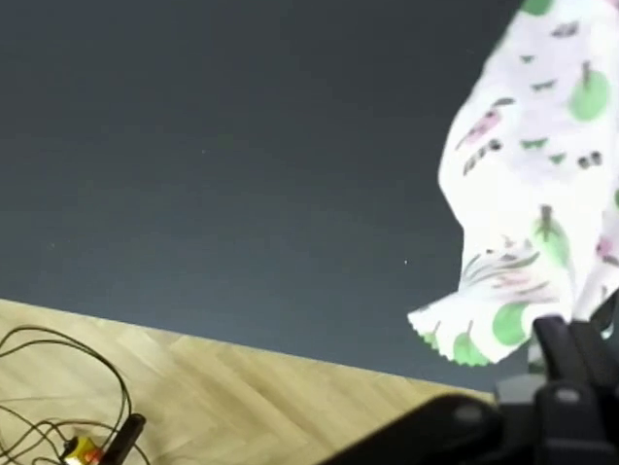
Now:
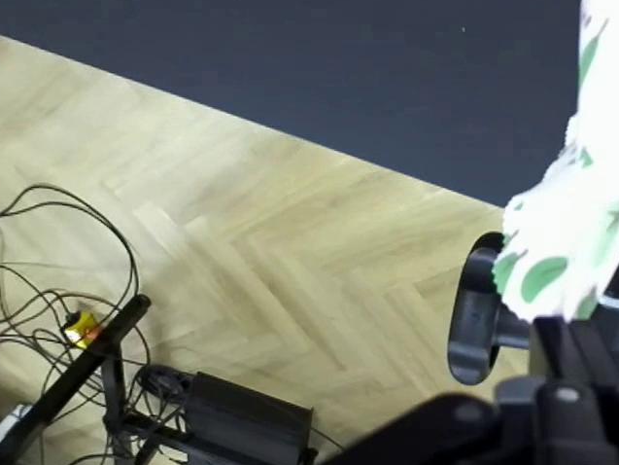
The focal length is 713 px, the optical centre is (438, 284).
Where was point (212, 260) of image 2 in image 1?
[200, 373]
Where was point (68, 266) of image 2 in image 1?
[59, 396]
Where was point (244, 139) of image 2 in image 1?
hidden
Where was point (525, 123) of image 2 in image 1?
hidden
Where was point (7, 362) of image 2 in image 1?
out of view
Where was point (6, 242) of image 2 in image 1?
out of view
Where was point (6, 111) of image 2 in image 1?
out of view
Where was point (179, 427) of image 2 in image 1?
out of view
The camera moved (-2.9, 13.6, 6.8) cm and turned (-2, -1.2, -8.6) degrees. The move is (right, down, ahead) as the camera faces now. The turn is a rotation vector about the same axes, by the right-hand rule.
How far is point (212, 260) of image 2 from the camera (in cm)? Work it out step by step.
Same point in image 1: (200, 373)
Lens distortion: small
With the camera's turn undone = (200, 373) rotated by (2, 1.2, 8.6) degrees = (208, 312)
Parallax in y = 312 - 260 = 52 px
Pixels from centre = 312 - 284 = 28 px
Depth = (focal length · move down - pixels from centre · move ahead) / parallax = (713 · 13.6 - 28 · 6.8) / 52 = (9696.8 - 190.4) / 52 = 9506.4 / 52 = 182.8 cm
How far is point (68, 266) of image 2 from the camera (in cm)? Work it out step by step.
Same point in image 1: (59, 396)
Lens distortion: small
With the camera's turn undone = (59, 396) rotated by (2, 1.2, 8.6) degrees = (69, 314)
Parallax in y = 314 - 266 = 48 px
Pixels from centre = 314 - 284 = 30 px
Depth = (focal length · move down - pixels from centre · move ahead) / parallax = (713 · 13.6 - 30 · 6.8) / 48 = (9696.8 - 204) / 48 = 9492.8 / 48 = 197.8 cm
